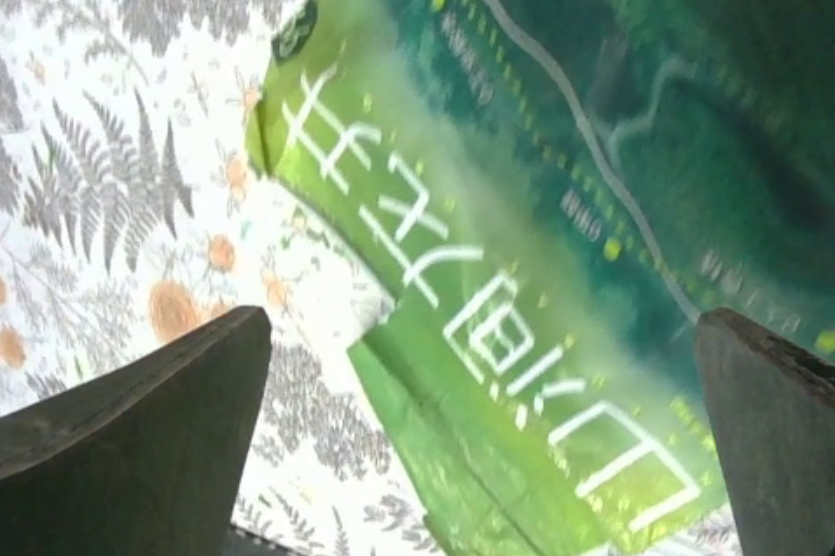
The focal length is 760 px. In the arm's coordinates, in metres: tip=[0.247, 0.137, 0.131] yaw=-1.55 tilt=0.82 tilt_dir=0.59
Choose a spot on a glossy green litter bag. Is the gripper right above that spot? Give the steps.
Glossy green litter bag: pixel (764, 58)
Where the gripper would land: (603, 253)
Error right in the image ≈ 0.038 m
Error up in the image ≈ 0.051 m
Image right, in the arm's axes = (cos(yaw), sin(yaw)) = (cos(-1.55), sin(-1.55)) = (0.021, -1.000)
Image up, in the arm's axes = (-sin(yaw), cos(yaw)) = (1.000, 0.021)
Move = error right × image right + error up × image up = 0.038 × (0.021, -1.000) + 0.051 × (1.000, 0.021) = (0.052, -0.037) m
Goal = tip + move = (0.247, 0.137) + (0.052, -0.037) = (0.299, 0.100) m
Length of the move = √(0.052² + (-0.037)²) = 0.064 m
Lined up (within 0.02 m)? 0.064 ≥ 0.02, so no
